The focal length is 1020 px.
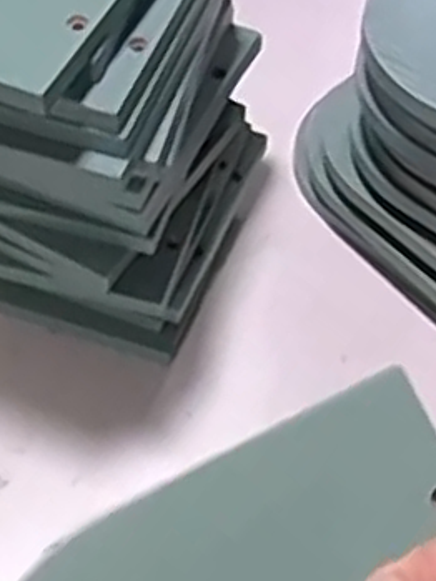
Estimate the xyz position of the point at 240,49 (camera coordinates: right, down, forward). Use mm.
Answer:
(12, -134, 557)

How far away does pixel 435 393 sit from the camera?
1.944 ft

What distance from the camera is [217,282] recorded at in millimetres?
640

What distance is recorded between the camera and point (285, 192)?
2.205 ft

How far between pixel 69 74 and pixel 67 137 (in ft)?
0.108

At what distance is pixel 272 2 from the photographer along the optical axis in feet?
2.774

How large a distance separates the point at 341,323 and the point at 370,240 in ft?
0.175

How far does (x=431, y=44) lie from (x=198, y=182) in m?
0.157

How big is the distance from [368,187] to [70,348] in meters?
0.197

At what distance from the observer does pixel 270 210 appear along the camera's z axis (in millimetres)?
666

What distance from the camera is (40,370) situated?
592 mm

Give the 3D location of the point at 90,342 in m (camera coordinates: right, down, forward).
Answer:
(-0.074, 0.029, 0.604)

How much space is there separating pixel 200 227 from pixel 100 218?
0.297ft

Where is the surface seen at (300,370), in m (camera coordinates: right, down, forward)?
(0.048, 0.046, 0.603)

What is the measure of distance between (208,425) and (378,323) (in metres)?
0.123

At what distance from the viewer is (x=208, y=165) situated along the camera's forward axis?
585 millimetres

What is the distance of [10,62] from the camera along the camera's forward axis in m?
0.387

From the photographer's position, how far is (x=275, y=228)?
65.9 cm
